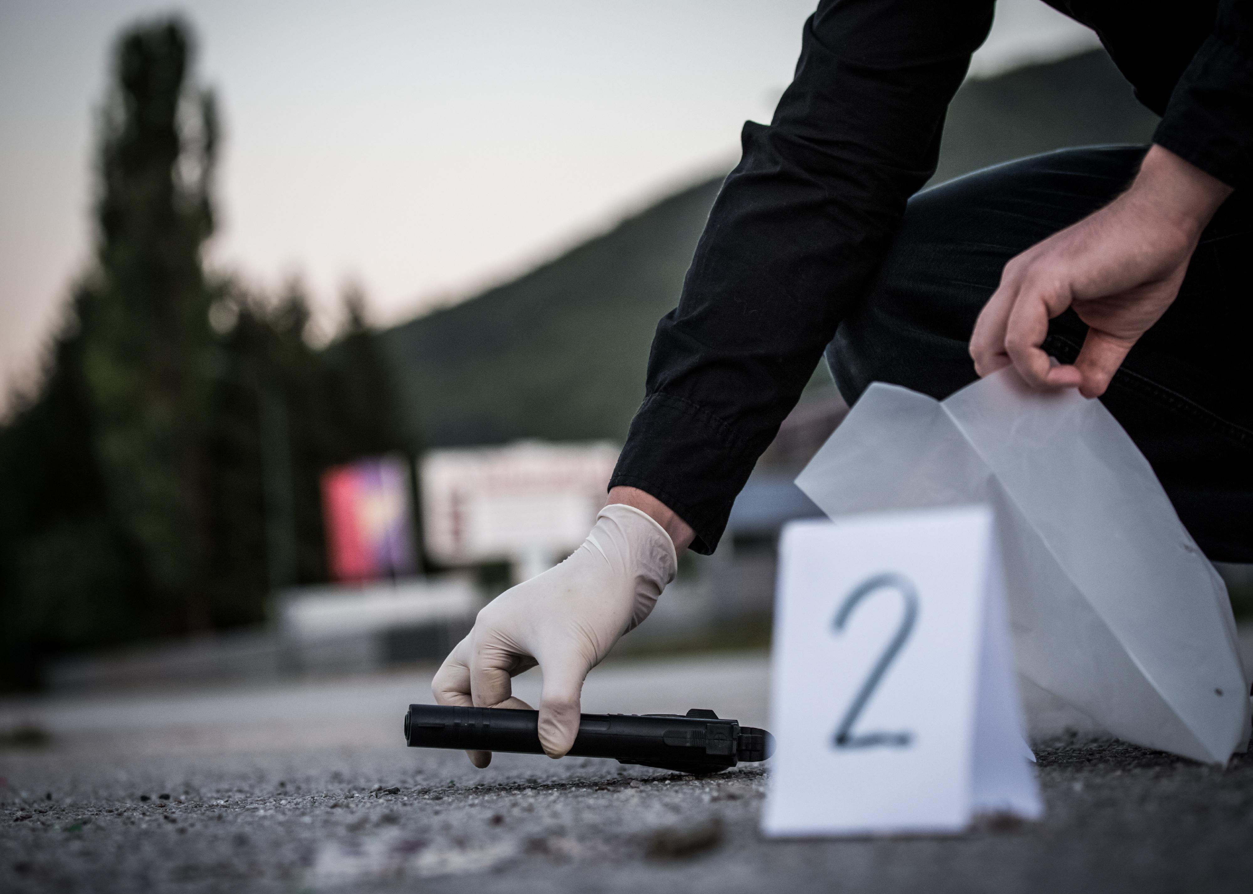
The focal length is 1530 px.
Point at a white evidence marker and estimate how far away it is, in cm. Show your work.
Position in the image: (895, 678)
Edge pixels: (892, 513), (895, 832)
Size in the image = sqrt((895 - 892)**2 + (832 - 513)**2) = 319 px
Actual size ~ 13.0 cm
Distance from the camera = focal length * actual size / size in the image = 1530 * 13.0 / 319 = 62.4 cm
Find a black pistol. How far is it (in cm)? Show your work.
Position in the image: (595, 735)
Edge pixels: (405, 725), (773, 747)
Size in the image = sqrt((773 - 405)**2 + (747 - 725)**2) = 369 px
Actual size ~ 19.6 cm
Distance from the camera = focal length * actual size / size in the image = 1530 * 19.6 / 369 = 81.3 cm
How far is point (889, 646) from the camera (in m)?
0.624
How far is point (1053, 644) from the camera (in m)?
0.742
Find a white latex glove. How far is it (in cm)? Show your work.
Position in the image: (561, 626)
Edge pixels: (469, 754), (662, 528)
Size in the image = sqrt((662 - 469)**2 + (754 - 528)**2) = 297 px
Actual size ~ 15.9 cm
Distance from the camera = focal length * actual size / size in the image = 1530 * 15.9 / 297 = 81.9 cm
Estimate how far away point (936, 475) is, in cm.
74.3
